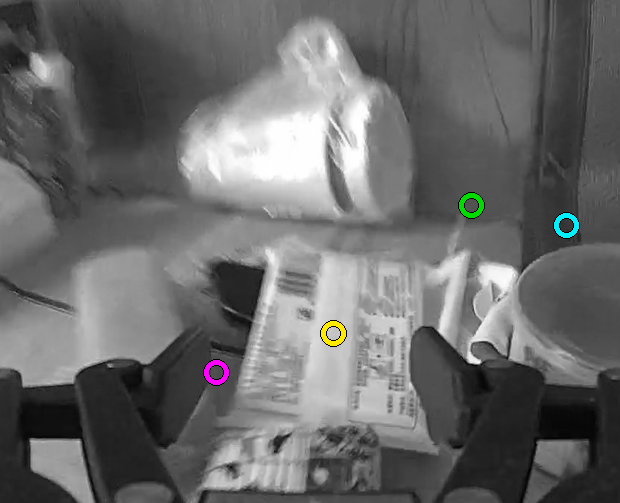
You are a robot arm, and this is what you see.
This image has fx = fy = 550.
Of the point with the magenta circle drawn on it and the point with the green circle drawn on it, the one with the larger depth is the point with the green circle drawn on it.
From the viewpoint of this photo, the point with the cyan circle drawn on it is 34.5 cm away.
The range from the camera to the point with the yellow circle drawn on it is 22.4 cm.
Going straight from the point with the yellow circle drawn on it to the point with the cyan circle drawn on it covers 20.9 cm.
